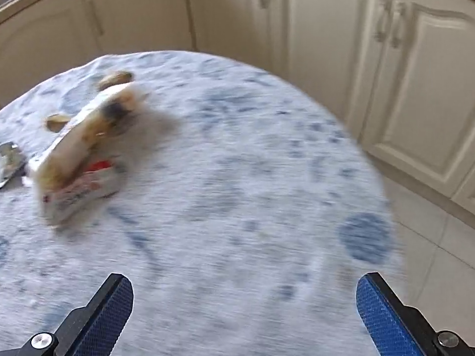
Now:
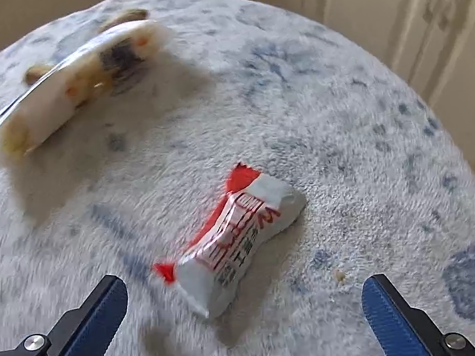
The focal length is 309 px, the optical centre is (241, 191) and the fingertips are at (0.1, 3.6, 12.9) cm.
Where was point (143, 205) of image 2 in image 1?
[143, 203]
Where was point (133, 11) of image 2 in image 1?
[121, 72]
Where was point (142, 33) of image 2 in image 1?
[129, 91]
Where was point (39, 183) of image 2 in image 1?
[68, 199]
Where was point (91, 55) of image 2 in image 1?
[96, 112]
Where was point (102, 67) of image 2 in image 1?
[103, 119]
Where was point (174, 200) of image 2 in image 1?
[162, 199]
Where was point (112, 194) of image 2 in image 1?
[120, 199]
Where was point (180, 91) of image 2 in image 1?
[159, 130]
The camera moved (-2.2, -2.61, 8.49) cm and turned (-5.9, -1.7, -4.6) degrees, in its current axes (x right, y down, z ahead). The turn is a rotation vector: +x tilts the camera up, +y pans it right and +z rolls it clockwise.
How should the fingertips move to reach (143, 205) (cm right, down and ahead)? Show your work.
In image 1: (143, 203)
Lens distortion: small
With the camera's turn undone = (143, 203) rotated by (5.9, 1.7, 4.6) degrees = (153, 164)
Shift in y = 164 − 205 = -41 px
Pixels from centre = 164 − 191 = -27 px
Depth = (focal length × move down − pixels from centre × move ahead) / shift = (309 × (-2.61) − (-27) × 8.49) / (-41) = (-806.49 − (-229.23)) / (-41) = -577.26 / (-41) = 14.1 cm
Right of the camera ≈ -4.7 cm
Down from the camera ≈ 0.7 cm
From the fingertips = (right, down, depth) − fingertips = (-4.7, 0.7, 14.1) − (0.1, 3.6, 12.9) = (-4.8, -2.9, 1.2) cm
Is that point where the fingertips would close? no
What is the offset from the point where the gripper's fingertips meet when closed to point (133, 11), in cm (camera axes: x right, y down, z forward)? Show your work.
In image 1: (121, 72)
Lens distortion: too large to triangulate
Depth ≈ 21.0 cm
Right of the camera ≈ -8.9 cm
Down from the camera ≈ -14.9 cm
From the fingertips = (right, down, depth) − fingertips = (-8.9, -14.9, 21.0) − (0.1, 3.6, 12.9) = (-9.0, -18.5, 8.1) cm
Is that point where the fingertips would close? no
